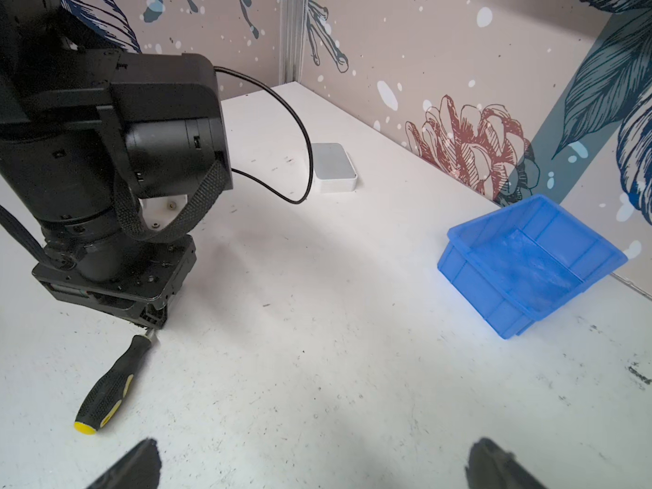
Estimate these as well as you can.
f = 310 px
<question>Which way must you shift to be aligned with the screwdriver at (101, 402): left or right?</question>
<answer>left</answer>
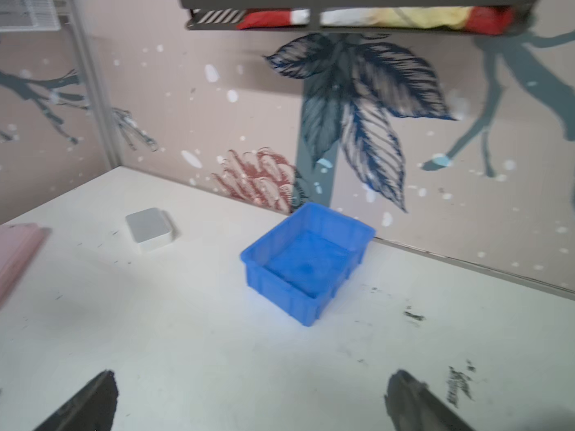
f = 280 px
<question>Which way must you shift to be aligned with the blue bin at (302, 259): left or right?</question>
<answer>right</answer>
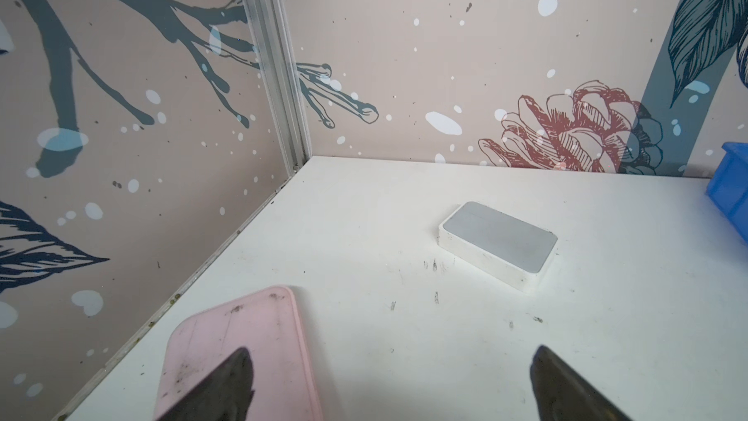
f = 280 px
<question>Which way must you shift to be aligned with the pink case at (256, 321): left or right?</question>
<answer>left</answer>
